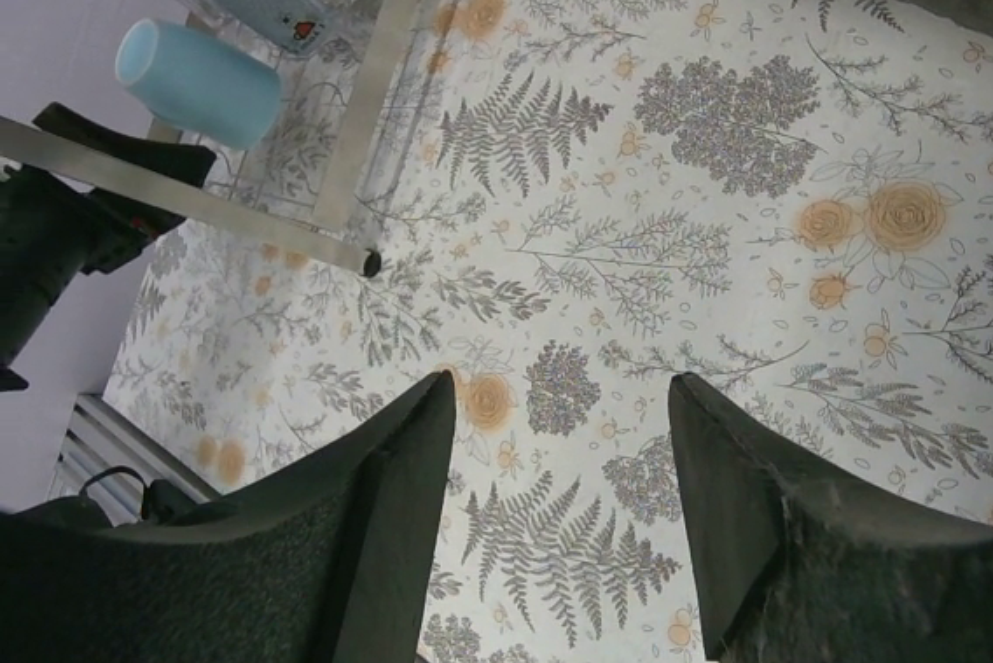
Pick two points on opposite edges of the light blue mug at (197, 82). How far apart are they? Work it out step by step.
True size ≈ 7.7 cm
Edge pixels: (176, 125), (219, 40)
Size in the image = √((219 − 176)² + (125 − 40)²) = 95 px
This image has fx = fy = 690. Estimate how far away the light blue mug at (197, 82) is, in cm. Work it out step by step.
Depth = focal length × true size / size in the image = 690 × 7.7 / 95 = 55.9 cm
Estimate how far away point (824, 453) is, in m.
0.363
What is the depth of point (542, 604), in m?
0.431
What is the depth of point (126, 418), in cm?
72.0
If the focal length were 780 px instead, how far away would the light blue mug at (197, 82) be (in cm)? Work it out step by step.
Depth = focal length × true size / size in the image = 780 × 7.7 / 95 = 63.2 cm
